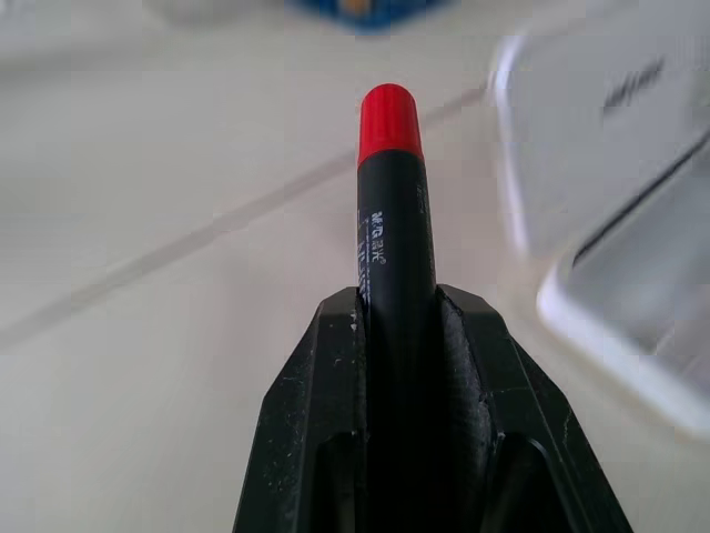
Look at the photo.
(1) Locate a red marker and estimate the distance from the camera (cm). If something is missing from the image, reply 'can't see it'.
Solution: x=391, y=211, 9.7 centimeters
